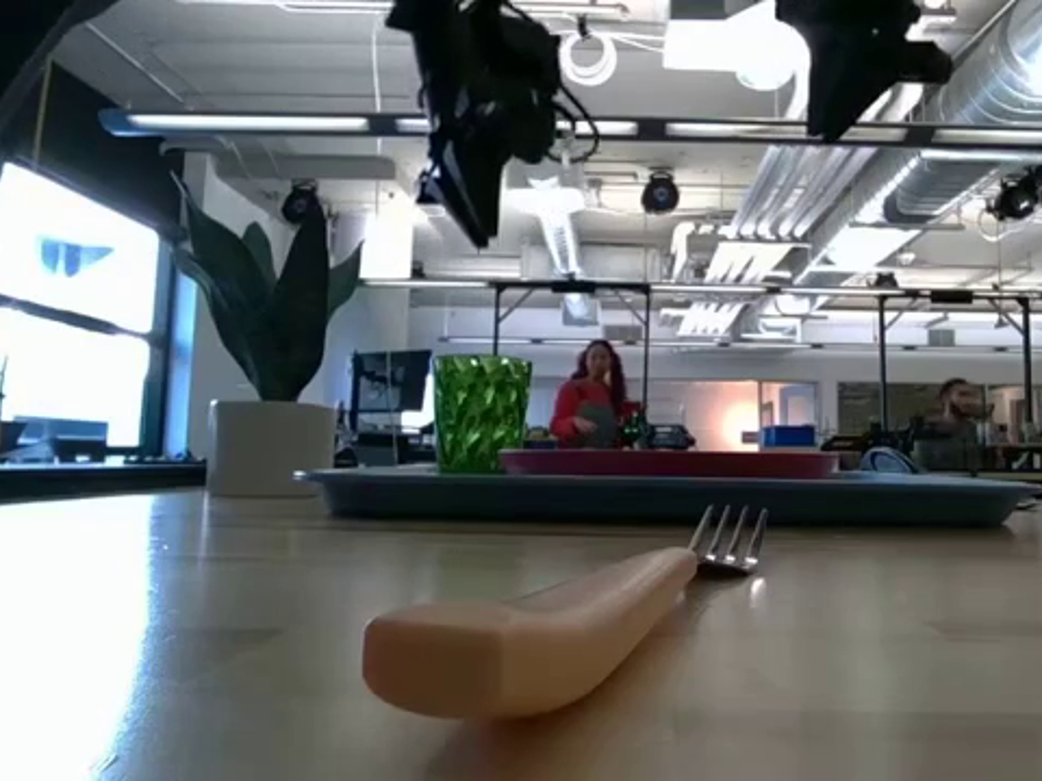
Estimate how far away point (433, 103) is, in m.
0.59
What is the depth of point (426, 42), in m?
0.60
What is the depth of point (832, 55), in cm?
51.5
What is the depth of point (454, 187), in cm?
61.4
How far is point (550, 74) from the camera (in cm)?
66.4
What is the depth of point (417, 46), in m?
0.61
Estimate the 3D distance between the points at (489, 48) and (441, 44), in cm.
5.7
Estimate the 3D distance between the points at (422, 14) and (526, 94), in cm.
14.8
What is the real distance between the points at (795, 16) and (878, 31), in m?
0.07
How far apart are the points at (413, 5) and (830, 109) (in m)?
0.35
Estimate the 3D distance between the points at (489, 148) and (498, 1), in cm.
15.0
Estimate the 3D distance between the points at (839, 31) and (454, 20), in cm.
31.7
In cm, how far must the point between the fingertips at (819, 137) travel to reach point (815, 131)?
1.2
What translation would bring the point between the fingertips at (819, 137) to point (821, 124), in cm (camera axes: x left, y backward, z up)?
0.3, 1.5, 0.4
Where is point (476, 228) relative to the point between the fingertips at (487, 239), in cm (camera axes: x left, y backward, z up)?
1.1, -0.8, 1.1
